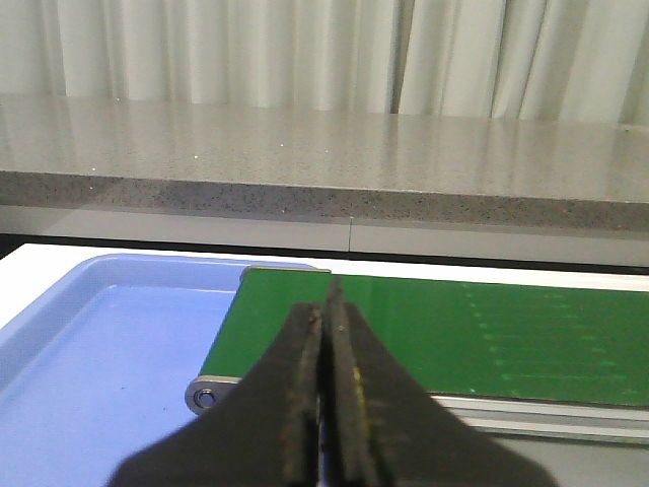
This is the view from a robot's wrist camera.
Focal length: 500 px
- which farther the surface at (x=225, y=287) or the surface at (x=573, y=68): The surface at (x=573, y=68)
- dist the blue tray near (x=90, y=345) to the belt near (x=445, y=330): 0.305 m
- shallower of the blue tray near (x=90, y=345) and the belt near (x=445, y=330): The belt
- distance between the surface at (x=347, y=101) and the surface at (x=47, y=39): 0.691 m
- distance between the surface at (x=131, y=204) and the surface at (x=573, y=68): 1.033 m
